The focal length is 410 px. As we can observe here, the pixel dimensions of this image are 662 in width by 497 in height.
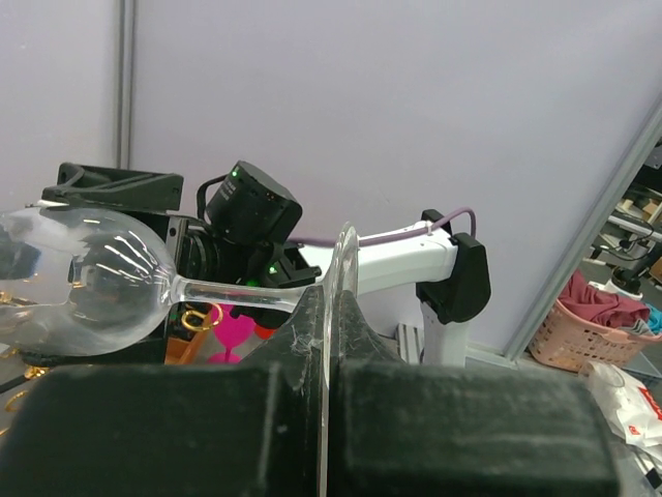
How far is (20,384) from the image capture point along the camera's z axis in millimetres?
432

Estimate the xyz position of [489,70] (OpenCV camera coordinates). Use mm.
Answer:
(299, -338, 759)

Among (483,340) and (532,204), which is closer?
(532,204)

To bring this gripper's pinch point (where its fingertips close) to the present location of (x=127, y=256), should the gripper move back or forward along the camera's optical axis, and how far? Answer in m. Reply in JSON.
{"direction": "forward", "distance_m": 0.030}

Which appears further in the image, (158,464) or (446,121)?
(446,121)

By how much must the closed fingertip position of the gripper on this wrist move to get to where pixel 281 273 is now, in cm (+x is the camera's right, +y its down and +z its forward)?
(-4.4, 0.5, 23.4)

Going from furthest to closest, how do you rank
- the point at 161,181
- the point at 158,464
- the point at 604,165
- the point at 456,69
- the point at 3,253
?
the point at 604,165 > the point at 456,69 > the point at 161,181 > the point at 3,253 > the point at 158,464

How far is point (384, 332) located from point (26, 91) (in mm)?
872

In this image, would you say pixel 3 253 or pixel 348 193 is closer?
pixel 3 253

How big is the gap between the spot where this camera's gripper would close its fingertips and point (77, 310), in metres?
0.107

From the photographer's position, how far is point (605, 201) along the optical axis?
0.830 meters

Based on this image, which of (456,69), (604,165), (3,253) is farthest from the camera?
(604,165)

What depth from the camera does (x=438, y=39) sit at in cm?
74.4

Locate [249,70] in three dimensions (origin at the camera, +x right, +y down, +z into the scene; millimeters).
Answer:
(-161, -355, 798)

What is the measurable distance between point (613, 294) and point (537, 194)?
0.372 metres

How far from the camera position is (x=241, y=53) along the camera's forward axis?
2.575 ft

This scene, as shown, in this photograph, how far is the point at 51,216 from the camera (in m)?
0.177

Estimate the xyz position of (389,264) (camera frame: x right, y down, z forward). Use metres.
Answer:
(0.061, 0.015, 0.429)

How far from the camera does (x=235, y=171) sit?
33.1 centimetres

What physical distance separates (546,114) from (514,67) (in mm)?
113

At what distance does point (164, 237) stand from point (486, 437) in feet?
0.845

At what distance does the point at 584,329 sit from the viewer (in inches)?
37.35

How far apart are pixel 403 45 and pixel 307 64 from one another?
18.5 centimetres

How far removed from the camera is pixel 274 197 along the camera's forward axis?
1.098 feet

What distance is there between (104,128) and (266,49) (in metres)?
0.371

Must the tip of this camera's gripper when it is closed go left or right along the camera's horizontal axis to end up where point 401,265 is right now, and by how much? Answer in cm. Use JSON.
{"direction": "right", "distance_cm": 7.8}

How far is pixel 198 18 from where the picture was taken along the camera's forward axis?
76.5cm
